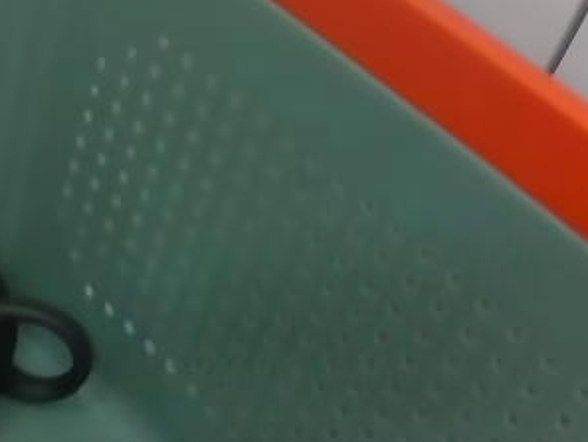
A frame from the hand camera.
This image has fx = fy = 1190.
Tell me the distance from the viewpoint to pixel (579,14). No need to be exact.
375 mm
Tell me the distance from the viewpoint to pixel (198,252). No need to be exact.
400 mm
Tell me the distance from the viewpoint to pixel (141,310). No need to be exact.
429 mm
